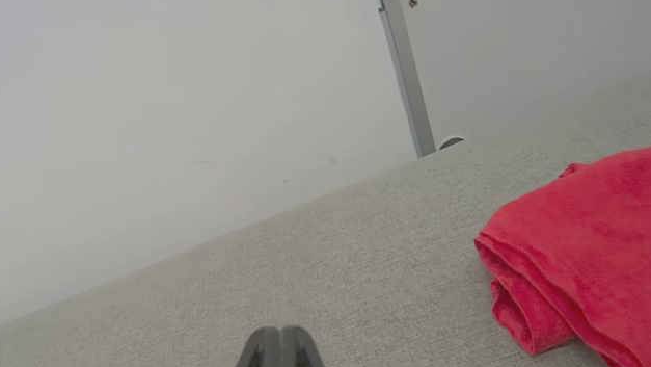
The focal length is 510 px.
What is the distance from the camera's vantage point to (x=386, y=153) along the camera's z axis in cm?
67.9

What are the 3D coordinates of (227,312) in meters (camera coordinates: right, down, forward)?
(-0.064, 0.084, 0.326)

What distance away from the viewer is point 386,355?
0.814 ft

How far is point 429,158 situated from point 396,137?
21.4cm

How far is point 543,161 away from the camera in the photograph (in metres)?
0.378

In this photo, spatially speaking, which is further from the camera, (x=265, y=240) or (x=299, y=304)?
(x=265, y=240)

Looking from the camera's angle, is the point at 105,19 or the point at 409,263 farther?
the point at 105,19

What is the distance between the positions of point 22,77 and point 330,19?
0.358 meters

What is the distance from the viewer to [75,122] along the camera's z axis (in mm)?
616

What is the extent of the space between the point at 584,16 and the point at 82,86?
610 millimetres

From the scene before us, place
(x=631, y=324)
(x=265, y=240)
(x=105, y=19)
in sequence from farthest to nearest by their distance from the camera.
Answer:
(x=105, y=19), (x=265, y=240), (x=631, y=324)

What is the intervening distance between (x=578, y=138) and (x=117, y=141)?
0.492 metres

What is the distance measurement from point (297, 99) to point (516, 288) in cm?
44.6

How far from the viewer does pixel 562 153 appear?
15.02 inches

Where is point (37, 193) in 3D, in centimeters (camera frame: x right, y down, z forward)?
(-36.7, 1.0, 63.4)

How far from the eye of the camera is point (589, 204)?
251 millimetres

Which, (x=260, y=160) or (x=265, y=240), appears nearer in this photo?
(x=265, y=240)

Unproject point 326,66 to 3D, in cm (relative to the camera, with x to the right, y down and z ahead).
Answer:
(-0.1, -13.2, 63.6)

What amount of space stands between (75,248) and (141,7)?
312mm

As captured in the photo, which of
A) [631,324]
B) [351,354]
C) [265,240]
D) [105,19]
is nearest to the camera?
[631,324]

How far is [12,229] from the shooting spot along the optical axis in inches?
25.28

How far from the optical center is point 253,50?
621 millimetres

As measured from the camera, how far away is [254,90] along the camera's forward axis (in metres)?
0.634
